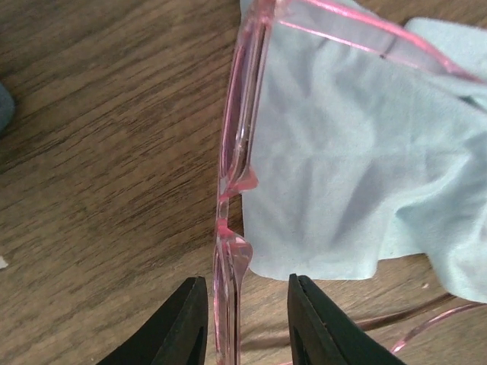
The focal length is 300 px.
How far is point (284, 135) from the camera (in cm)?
12.3
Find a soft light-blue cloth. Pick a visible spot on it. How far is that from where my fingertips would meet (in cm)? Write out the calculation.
Where the fingertips would meet: at (248, 293), depth ≈ 9.5 cm
Soft light-blue cloth: at (369, 153), depth ≈ 12.4 cm
Forward = object depth − fingertip depth = 12.4 − 9.5 = 2.9 cm
Right of the fingertips ≈ 5.1 cm
Down from the fingertips ≈ -4.8 cm
Distance = √(forward² + right² + down²) = √(2.9² + 5.1² + (-4.8)²) = 7.6 cm
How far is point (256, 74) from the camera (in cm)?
12.2
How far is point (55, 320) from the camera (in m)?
0.130
